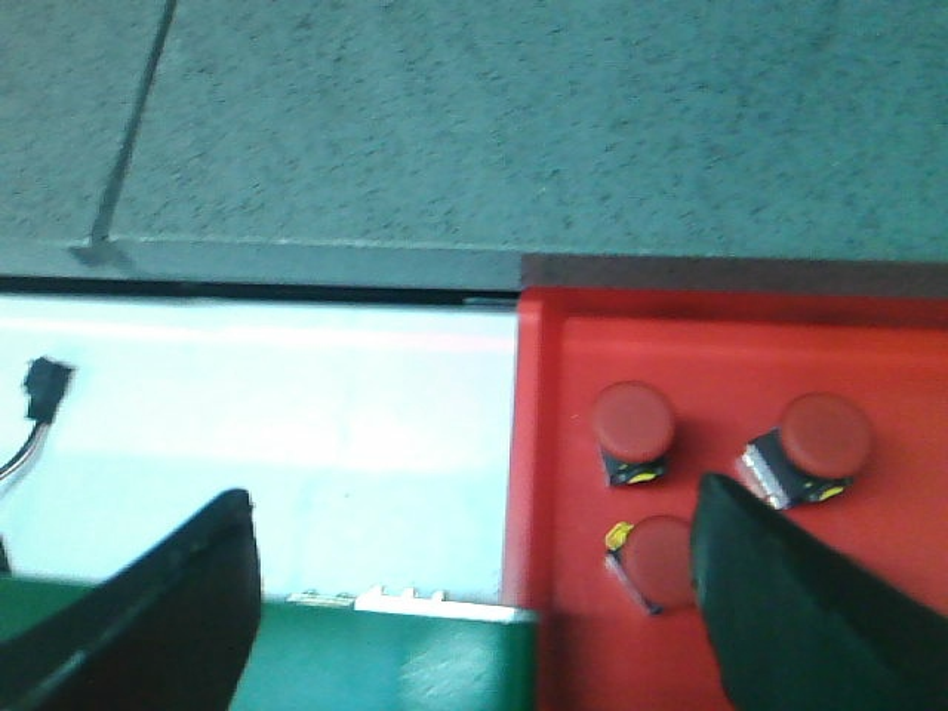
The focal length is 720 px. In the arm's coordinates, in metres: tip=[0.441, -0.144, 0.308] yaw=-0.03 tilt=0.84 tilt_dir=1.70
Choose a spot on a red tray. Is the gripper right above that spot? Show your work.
Red tray: at (890, 356)
Going straight down, the gripper lands at: (581, 647)
Error right in the image ≈ 0.177 m
Error up in the image ≈ 0.137 m
Image right, in the arm's axes = (cos(yaw), sin(yaw)) = (cos(-0.03), sin(-0.03)) = (1.000, -0.030)
Image up, in the arm's axes = (-sin(yaw), cos(yaw)) = (0.030, 1.000)
Move = error right × image right + error up × image up = 0.177 × (1.000, -0.030) + 0.137 × (0.030, 1.000) = (0.181, 0.132) m
Target = tip + move = (0.441, -0.144) + (0.181, 0.132) = (0.622, -0.012) m
Length of the move = √(0.181² + 0.132²) = 0.224 m
Lined up (within 0.02 m)? 0.224 ≥ 0.02, so no
